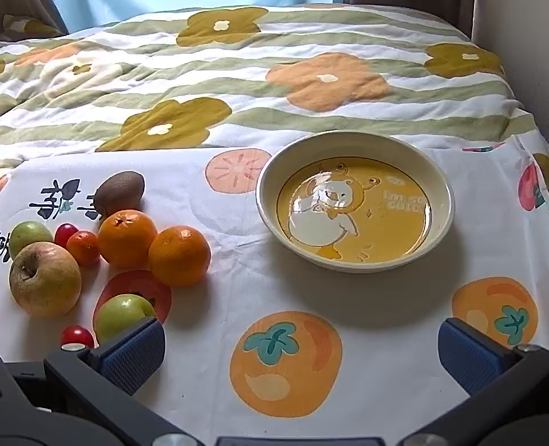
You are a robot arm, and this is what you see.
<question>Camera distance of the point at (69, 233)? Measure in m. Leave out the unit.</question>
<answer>0.411</answer>
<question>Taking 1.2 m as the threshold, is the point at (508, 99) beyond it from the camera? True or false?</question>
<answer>False.</answer>
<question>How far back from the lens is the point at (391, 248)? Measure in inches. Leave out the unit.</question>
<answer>15.7</answer>
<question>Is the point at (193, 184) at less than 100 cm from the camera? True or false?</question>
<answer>True.</answer>
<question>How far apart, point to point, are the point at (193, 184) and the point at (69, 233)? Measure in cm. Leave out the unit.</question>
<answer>15.3</answer>
